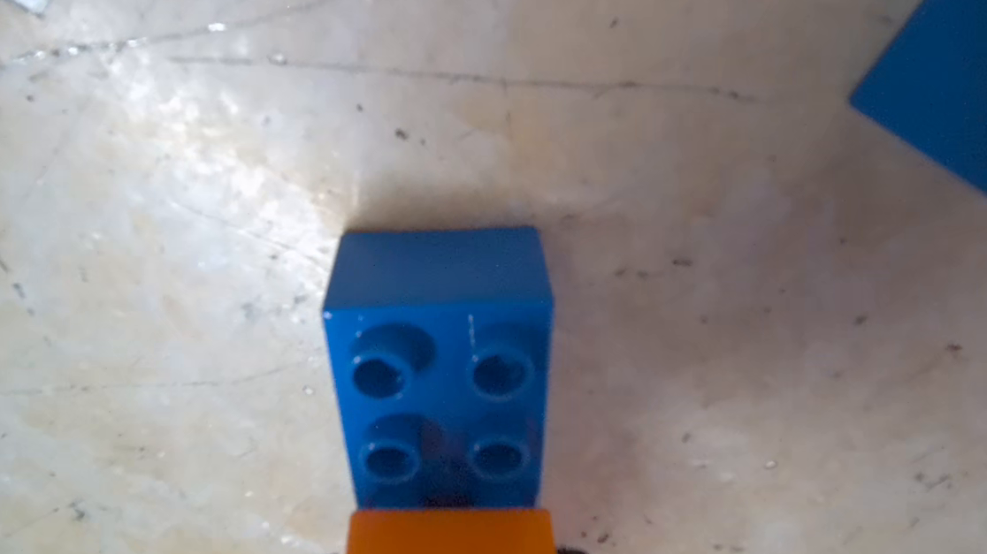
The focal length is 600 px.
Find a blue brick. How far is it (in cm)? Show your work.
Position in the image: (435, 314)
Edge pixels: (332, 373), (547, 366)
Span in pixels = √((547 - 332)² + (373 - 366)²) = 215 px
Real span ≈ 3.1 cm
Depth = focal length × real span / span in pixels = 600 × 3.1 / 215 = 8.7 cm
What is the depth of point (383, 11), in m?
0.079
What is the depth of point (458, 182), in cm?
9.2
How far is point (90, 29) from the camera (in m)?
0.080
